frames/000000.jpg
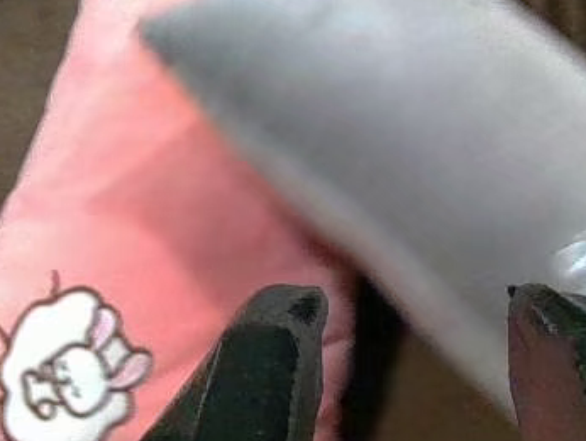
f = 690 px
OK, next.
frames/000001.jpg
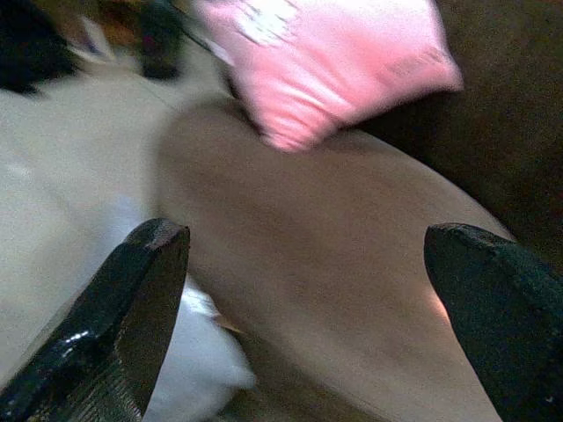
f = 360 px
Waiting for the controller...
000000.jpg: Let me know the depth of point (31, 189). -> 40.9 centimetres
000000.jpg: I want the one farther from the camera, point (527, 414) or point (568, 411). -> Point (527, 414)
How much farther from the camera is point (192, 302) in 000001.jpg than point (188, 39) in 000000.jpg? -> 5.9 centimetres
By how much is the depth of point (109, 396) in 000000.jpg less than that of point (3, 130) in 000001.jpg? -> 69.5 centimetres
